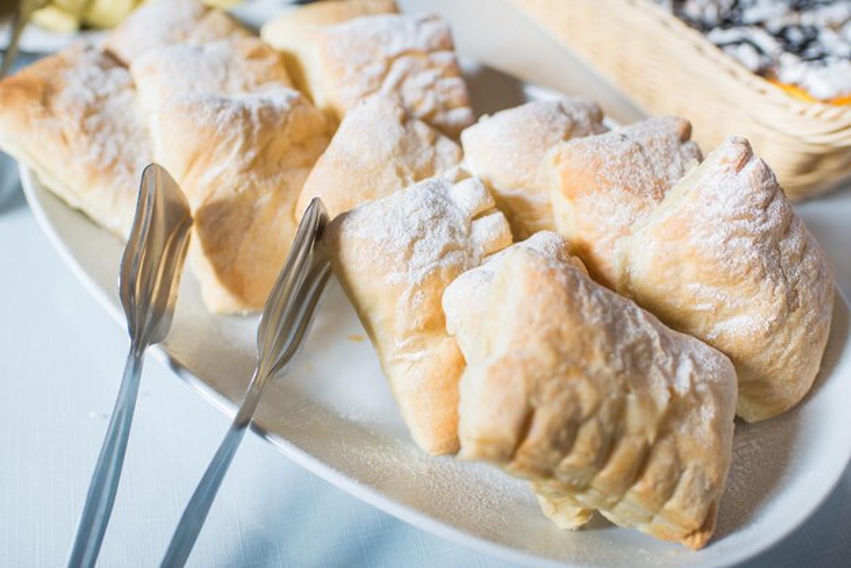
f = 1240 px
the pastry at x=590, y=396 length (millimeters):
95
